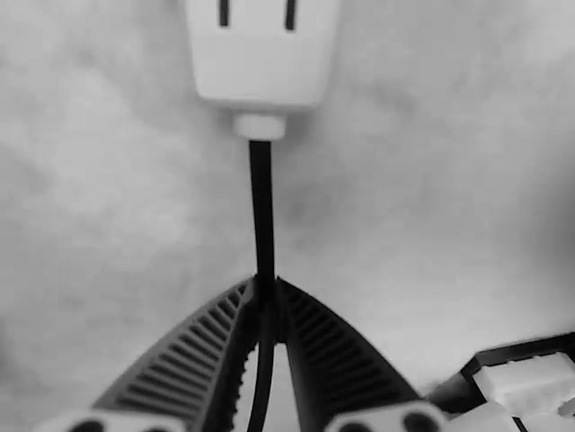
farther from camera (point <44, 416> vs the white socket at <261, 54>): point <44, 416>
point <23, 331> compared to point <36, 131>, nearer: point <36, 131>
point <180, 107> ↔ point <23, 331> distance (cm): 9.9
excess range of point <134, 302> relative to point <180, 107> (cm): 4.4
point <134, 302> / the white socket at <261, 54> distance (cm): 9.6
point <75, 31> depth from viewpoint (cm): 7.9
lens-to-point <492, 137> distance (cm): 12.1
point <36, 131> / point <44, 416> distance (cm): 14.6
